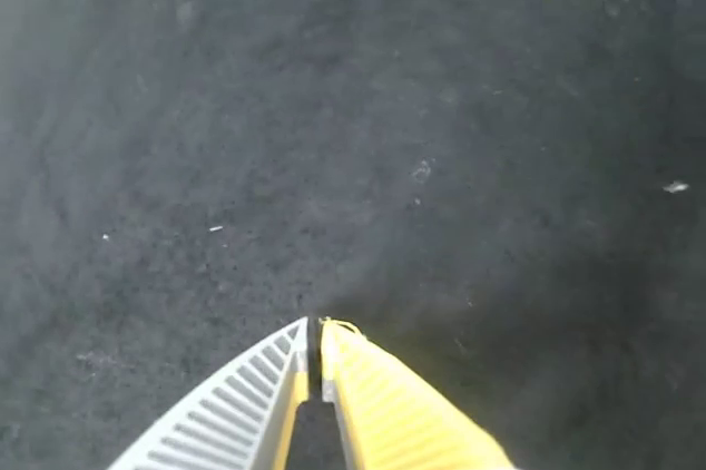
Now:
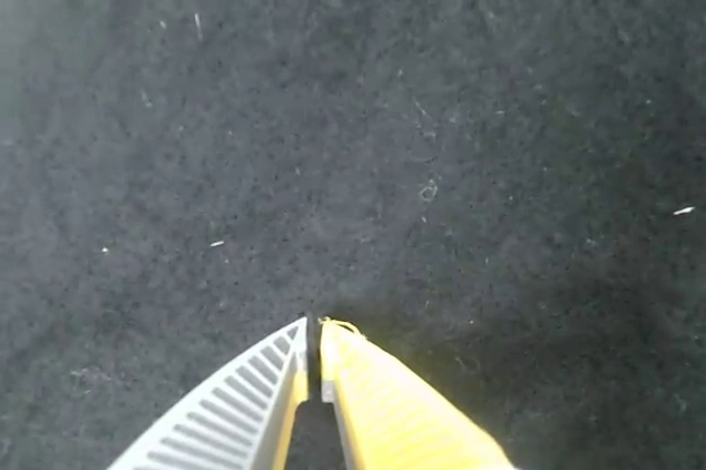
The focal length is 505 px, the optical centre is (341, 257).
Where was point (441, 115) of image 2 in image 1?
[438, 96]
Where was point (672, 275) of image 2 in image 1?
[667, 253]
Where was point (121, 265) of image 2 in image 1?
[122, 251]
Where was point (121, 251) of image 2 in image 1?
[121, 237]
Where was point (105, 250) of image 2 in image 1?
[105, 236]
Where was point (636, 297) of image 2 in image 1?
[631, 276]
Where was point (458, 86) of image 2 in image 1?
[453, 66]
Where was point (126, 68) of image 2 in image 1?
[121, 53]
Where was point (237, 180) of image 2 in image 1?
[234, 165]
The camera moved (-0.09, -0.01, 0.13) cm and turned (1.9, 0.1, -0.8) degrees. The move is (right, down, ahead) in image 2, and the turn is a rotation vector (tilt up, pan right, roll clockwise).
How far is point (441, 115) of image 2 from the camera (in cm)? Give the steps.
In image 1: (438, 96)
Lens distortion: small
With the camera's turn undone = (438, 96) rotated by (-1.9, -0.1, 0.8) degrees = (438, 116)
Disparity in x = 438 - 441 = -3 px, too small to triangulate
Depth ≈ 12.5 cm
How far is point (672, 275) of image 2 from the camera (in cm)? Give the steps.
In image 1: (667, 253)
Lens distortion: small
With the camera's turn undone = (667, 253) rotated by (-1.9, -0.1, 0.8) degrees = (666, 274)
Disparity in x = 666 - 672 = -6 px, too small to triangulate
Depth ≈ 13.2 cm
